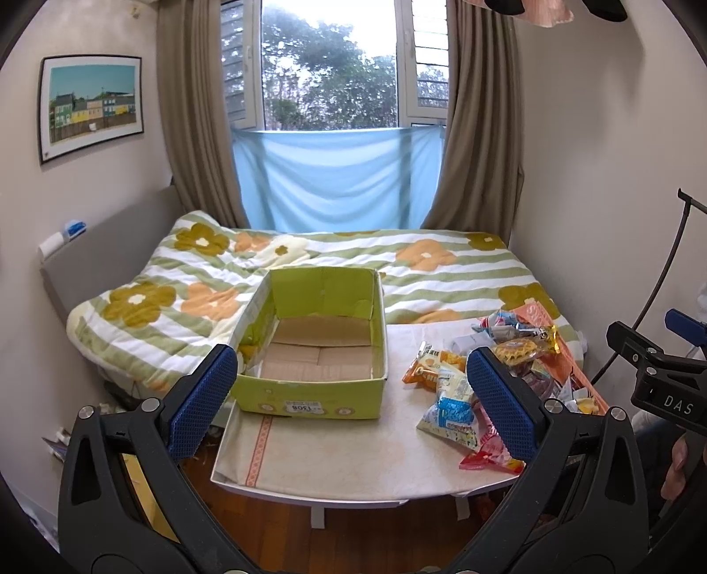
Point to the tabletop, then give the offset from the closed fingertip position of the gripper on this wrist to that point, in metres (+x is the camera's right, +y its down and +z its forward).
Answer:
(336, 446), offset (-0.031, 0.265, 0.269)

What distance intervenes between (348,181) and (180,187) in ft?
3.786

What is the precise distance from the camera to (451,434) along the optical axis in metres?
0.372

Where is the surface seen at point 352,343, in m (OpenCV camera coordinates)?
(-0.004, 0.163, 0.619)

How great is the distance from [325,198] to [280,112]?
71.0 centimetres

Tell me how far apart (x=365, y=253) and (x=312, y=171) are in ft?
2.293

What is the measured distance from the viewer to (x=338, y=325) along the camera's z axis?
67.3 centimetres

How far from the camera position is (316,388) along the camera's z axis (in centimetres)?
38.2

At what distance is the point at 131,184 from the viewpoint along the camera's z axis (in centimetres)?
112.1

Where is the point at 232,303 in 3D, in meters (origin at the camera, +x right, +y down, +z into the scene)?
(-0.538, 0.132, 1.109)

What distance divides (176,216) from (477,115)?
203.1cm

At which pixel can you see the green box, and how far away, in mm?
(316, 353), 591 mm

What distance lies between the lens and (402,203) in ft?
5.802

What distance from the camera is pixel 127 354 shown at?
704 millimetres

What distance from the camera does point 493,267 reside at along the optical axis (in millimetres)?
1252

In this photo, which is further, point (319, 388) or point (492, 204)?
point (492, 204)

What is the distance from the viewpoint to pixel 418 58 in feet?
4.404

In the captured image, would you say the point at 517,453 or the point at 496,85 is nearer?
the point at 517,453
